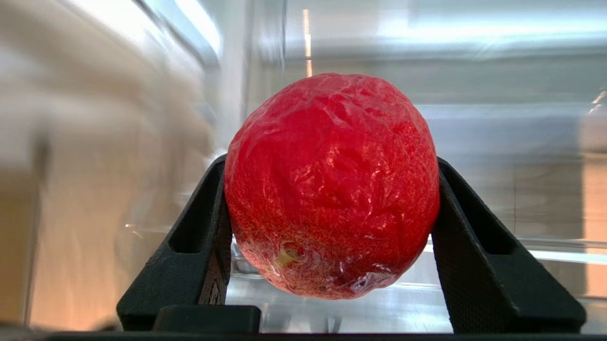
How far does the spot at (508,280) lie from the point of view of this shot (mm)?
69 mm
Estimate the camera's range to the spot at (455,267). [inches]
3.4 in
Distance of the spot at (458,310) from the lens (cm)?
8.4 cm
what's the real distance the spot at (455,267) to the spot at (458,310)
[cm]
1.1 cm
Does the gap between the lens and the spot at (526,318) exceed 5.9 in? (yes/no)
No
